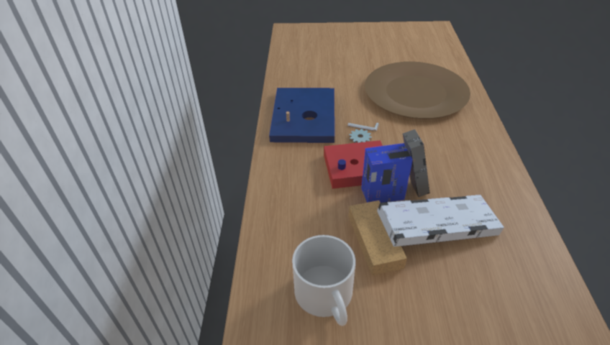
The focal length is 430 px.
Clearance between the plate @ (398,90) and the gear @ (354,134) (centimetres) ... 8.3 cm
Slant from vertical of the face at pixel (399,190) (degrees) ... 0 degrees
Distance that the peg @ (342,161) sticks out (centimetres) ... 1.4 cm
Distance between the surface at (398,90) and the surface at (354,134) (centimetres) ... 21.3 cm
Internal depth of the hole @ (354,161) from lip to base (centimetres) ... 1.1 cm
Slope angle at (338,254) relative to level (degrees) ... 90 degrees
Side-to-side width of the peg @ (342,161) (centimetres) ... 1.6 cm
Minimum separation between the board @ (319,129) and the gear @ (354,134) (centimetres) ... 3.1 cm
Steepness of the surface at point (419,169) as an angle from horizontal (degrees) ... 90 degrees
